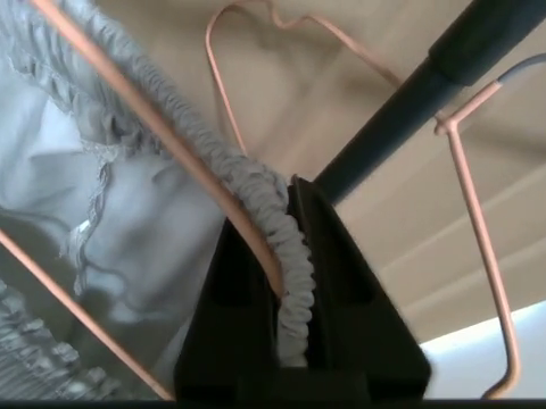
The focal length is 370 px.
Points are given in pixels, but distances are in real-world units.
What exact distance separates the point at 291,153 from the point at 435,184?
23.4 centimetres

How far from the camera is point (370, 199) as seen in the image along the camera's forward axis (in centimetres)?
61.0

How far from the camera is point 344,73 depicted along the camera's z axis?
0.40 meters

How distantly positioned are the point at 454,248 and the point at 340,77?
0.43m

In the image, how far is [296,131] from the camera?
18.39 inches

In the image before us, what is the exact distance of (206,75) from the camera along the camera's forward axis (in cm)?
39.5

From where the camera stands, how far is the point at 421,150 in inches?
20.95

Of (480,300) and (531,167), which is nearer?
(531,167)

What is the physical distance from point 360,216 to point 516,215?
0.805 feet

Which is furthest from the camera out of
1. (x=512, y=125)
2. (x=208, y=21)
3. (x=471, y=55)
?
(x=512, y=125)

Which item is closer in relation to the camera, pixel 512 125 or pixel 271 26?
pixel 271 26

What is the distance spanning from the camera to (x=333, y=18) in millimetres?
347

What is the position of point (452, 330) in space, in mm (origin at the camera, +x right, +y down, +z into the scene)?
(451, 317, 950)

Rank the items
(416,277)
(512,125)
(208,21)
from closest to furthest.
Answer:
1. (208,21)
2. (512,125)
3. (416,277)

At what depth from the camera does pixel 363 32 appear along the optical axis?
36.0 cm

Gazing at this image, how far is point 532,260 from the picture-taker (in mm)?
697

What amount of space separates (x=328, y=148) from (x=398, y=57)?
14.8 cm

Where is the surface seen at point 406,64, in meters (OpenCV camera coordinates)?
(0.142, -0.150, 0.400)

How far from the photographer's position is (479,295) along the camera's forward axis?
0.81 metres

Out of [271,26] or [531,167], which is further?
[531,167]

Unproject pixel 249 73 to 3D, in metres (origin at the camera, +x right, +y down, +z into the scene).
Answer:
(-0.025, -0.139, 0.388)

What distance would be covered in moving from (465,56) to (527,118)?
413mm

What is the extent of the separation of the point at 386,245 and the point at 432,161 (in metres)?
0.20
